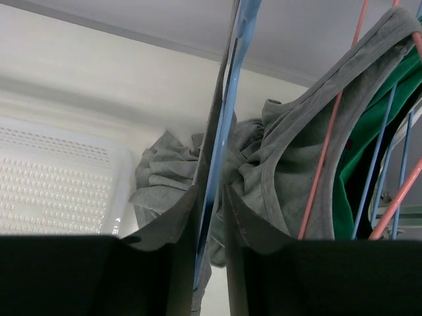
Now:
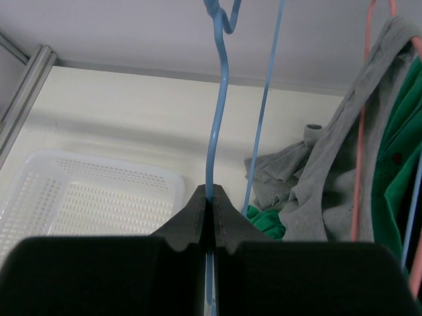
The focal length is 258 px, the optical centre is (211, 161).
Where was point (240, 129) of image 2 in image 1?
[187, 101]
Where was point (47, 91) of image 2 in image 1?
out of view
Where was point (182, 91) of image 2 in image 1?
[123, 51]
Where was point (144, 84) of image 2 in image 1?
[74, 35]
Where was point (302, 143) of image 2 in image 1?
[252, 120]
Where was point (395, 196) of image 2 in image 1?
[347, 179]
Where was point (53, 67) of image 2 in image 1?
out of view
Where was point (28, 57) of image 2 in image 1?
out of view
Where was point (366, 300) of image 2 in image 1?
on the gripper
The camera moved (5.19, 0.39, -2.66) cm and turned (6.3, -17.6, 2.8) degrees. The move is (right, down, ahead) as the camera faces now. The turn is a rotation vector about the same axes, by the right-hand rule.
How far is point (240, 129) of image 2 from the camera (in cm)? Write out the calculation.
Match in image 1: (187, 101)
Lens distortion: small
Corrected for the turn = (187, 101) rotated by (-6.3, 17.6, -2.8) degrees = (265, 129)
Disparity in x = 265 - 240 = 25 px
Pixels from centre = 265 - 211 = 54 px
Depth = (focal length * move right - pixels from centre * move ahead) / disparity = (258 * 5.19 - 54 * (-2.66)) / 25 = (1339.02 - (-143.64)) / 25 = 1482.66 / 25 = 59.3 cm
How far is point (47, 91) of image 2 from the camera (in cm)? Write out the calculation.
Match in image 1: out of view, so can't triangulate
Depth by eye ~ 71.4 cm
